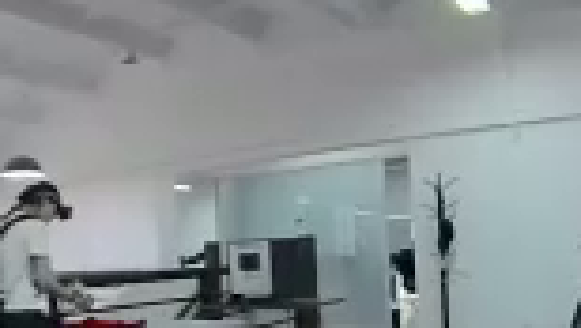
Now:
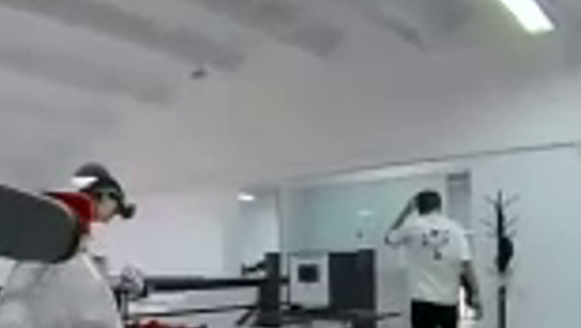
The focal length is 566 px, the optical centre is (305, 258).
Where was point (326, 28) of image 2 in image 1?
[260, 11]
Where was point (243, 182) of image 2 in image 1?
[177, 172]
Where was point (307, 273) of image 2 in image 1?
[248, 261]
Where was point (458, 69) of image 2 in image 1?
[392, 51]
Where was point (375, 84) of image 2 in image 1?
[310, 68]
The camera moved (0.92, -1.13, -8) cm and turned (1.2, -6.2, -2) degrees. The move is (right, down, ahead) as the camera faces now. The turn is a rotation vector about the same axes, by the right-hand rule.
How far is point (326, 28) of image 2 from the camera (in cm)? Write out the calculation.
Match in image 1: (260, 11)
Lens distortion: too large to triangulate
Estimated depth ≈ 570.7 cm
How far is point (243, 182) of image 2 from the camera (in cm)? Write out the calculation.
Match in image 1: (177, 172)
Lens distortion: small
Corrected for the turn = (177, 172) rotated by (-1.2, 6.2, 2) degrees = (243, 182)
Shift in x = 243 − 243 = 0 px, too small to triangulate
Estimated depth ≈ 640.6 cm
